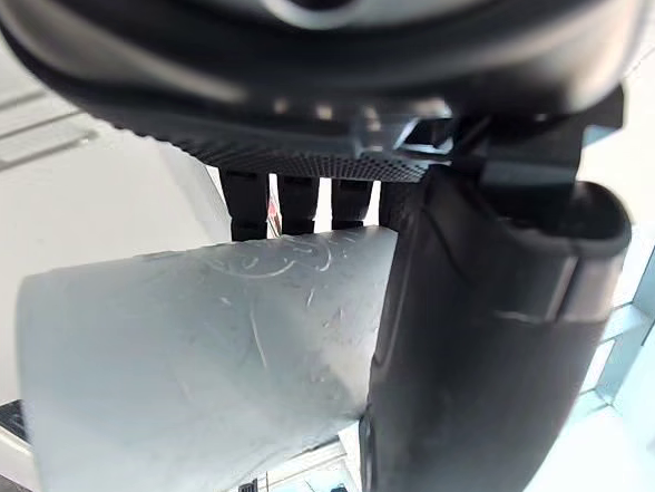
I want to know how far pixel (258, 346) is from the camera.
8.7 cm
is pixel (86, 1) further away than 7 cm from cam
no
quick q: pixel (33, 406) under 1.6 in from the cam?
no
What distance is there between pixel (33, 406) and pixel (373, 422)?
6.9 cm
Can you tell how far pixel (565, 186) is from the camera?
4.8 cm
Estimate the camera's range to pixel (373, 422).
7.6 cm
